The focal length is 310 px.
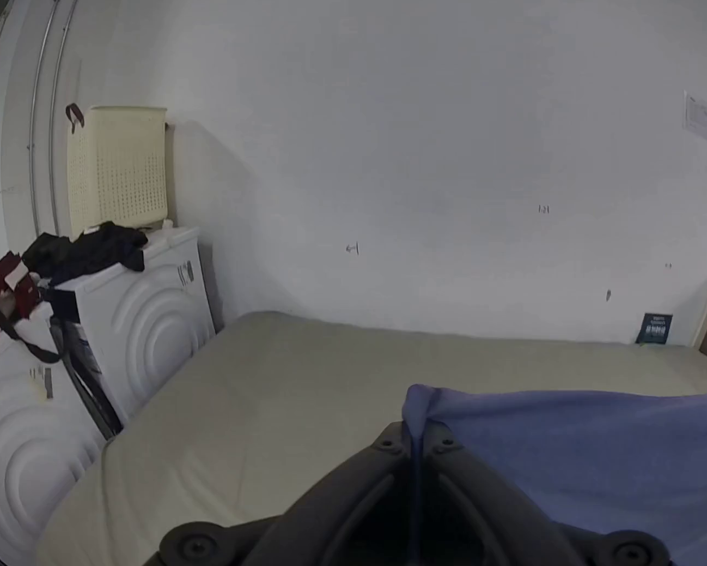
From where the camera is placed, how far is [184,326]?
1.048 meters

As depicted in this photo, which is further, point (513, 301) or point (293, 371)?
point (513, 301)

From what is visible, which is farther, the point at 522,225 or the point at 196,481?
the point at 522,225

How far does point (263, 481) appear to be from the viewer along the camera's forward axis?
524 millimetres

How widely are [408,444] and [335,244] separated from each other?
1.031m

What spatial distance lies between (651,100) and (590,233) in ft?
1.917

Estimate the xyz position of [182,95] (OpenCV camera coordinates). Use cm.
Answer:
(-76.5, -78.1, 105.2)

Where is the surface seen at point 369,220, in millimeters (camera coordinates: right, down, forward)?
(49, -212, 1039)

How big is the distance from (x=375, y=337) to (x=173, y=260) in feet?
2.476

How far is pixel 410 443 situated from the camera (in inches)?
3.57

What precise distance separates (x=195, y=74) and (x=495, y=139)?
3.945ft

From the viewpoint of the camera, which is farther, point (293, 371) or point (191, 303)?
point (191, 303)

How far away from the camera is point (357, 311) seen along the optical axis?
3.834 ft

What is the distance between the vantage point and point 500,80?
762 millimetres

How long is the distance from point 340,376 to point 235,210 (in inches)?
30.21

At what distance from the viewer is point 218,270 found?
128.2 cm

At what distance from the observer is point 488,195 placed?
90.2 centimetres

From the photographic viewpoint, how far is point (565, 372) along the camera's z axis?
0.764 metres

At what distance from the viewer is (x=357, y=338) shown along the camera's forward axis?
1.016 m

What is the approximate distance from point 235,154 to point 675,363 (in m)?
1.873

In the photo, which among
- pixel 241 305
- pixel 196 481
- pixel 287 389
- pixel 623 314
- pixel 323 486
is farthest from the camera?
pixel 241 305

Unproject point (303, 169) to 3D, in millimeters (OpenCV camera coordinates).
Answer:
(-186, -391, 1038)

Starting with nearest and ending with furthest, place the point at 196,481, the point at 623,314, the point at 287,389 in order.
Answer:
1. the point at 196,481
2. the point at 287,389
3. the point at 623,314
